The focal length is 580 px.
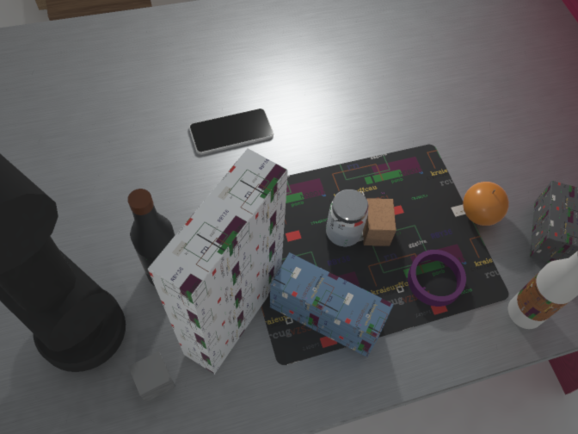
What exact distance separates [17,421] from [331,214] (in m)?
0.545

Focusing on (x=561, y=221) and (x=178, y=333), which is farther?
(x=561, y=221)

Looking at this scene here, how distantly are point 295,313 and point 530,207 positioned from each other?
48.9 cm

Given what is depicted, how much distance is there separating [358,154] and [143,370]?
1.773ft

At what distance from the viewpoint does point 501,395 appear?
166.5 centimetres

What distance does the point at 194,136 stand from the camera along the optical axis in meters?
1.080

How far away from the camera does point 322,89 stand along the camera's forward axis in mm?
1161

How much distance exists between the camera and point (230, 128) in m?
1.092

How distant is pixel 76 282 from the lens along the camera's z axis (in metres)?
0.747

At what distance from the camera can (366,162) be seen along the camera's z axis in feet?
3.525

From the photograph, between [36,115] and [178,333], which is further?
[36,115]

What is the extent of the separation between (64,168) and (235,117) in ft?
1.043

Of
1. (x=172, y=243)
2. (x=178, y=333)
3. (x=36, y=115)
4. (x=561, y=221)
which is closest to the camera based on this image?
(x=172, y=243)

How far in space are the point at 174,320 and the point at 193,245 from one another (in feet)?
0.513

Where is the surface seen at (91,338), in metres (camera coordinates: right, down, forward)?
(-0.286, 0.177, 0.853)

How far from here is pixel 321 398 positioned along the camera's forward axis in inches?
33.98

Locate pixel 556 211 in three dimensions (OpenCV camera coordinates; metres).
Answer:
(0.453, -0.010, 0.953)

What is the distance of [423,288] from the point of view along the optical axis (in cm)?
95.3

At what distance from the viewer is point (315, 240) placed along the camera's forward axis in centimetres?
99.0

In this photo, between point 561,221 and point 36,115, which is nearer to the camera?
point 561,221

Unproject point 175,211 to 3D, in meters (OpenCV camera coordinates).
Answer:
(-0.197, -0.010, 1.010)

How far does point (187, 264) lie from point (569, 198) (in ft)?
2.272

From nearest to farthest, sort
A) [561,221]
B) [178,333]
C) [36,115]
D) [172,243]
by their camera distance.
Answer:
[172,243] < [178,333] < [561,221] < [36,115]
